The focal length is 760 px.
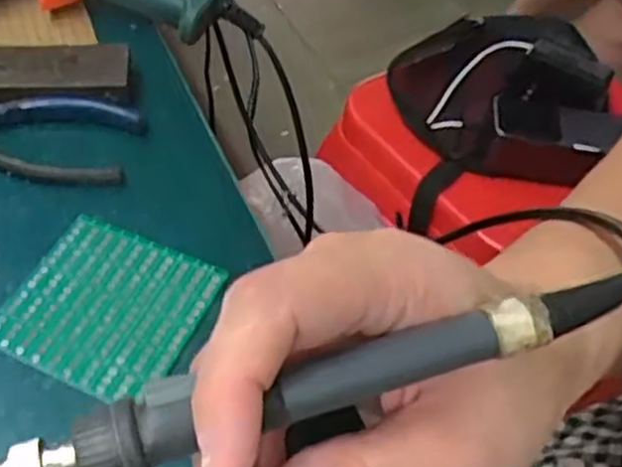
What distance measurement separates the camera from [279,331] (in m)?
0.172

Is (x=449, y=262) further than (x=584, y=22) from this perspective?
No

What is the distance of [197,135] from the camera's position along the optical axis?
347 mm

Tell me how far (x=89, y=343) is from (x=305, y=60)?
134.4 cm

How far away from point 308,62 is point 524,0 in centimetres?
42.3

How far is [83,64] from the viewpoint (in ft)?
1.158

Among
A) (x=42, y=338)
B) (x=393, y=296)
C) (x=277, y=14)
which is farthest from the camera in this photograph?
(x=277, y=14)

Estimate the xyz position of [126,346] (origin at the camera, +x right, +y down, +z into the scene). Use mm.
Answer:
(-67, 41, 273)

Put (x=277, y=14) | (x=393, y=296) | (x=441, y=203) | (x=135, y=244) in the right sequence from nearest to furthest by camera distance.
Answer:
1. (x=393, y=296)
2. (x=135, y=244)
3. (x=441, y=203)
4. (x=277, y=14)

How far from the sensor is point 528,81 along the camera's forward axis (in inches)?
31.13

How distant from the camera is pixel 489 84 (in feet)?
2.614

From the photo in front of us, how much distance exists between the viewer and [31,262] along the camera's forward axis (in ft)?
0.967

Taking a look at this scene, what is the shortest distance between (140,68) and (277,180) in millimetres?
231

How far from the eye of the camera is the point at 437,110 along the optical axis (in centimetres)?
78.6

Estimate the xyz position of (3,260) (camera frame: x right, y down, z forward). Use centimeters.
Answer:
(-12.3, 1.1, 29.4)

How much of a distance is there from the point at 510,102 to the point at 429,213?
0.161 metres

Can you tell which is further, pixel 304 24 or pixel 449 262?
pixel 304 24

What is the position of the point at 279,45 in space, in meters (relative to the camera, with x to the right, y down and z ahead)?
(-0.065, -0.381, 1.541)

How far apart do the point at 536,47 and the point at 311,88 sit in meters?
0.832

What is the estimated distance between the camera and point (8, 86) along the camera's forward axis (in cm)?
34.3

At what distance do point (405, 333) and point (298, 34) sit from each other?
1.440m

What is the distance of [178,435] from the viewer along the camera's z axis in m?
0.181

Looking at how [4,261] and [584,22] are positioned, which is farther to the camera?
[584,22]
